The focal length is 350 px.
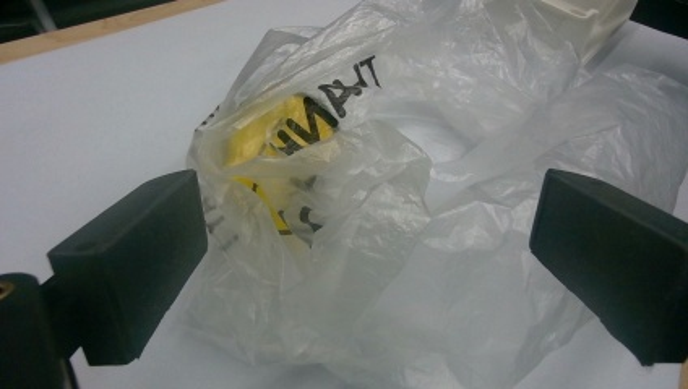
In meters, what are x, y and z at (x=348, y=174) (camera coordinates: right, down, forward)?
(0.002, -0.010, 0.171)

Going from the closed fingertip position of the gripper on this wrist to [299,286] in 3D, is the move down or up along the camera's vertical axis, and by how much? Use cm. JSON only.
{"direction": "down", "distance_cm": 3.5}

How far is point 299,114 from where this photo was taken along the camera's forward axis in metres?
0.226

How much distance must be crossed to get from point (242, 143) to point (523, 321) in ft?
0.560

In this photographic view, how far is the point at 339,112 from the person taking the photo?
23.0 cm

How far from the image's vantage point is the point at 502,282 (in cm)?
13.1

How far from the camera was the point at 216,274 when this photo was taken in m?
0.178

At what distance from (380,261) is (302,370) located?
0.291 feet

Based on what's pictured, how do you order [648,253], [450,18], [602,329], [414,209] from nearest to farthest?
[648,253] < [414,209] < [602,329] < [450,18]

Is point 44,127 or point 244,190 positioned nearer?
point 244,190

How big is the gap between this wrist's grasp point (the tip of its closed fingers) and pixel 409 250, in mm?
25

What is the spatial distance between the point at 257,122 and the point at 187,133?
0.083 m

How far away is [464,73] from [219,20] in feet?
0.898

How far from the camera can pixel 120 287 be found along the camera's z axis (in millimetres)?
61

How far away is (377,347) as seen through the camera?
16.0 centimetres

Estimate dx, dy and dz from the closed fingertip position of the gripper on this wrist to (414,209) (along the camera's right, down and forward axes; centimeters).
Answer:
(1.5, 0.3, 1.5)

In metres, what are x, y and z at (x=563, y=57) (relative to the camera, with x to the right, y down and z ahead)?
(0.160, -0.100, 0.254)

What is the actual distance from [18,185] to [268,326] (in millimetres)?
190

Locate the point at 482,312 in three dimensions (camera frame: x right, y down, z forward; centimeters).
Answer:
(5.3, 4.5, 13.6)

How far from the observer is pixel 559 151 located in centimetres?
15.7

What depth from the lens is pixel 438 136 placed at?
299 millimetres

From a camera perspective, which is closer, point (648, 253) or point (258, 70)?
point (648, 253)

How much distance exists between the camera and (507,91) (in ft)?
0.828

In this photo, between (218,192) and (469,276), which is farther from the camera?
(218,192)

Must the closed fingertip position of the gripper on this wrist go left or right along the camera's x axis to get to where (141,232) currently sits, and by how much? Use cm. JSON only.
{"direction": "left", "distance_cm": 4.9}

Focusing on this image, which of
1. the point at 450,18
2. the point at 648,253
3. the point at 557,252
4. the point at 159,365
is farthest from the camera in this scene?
the point at 450,18

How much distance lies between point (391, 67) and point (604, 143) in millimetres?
137
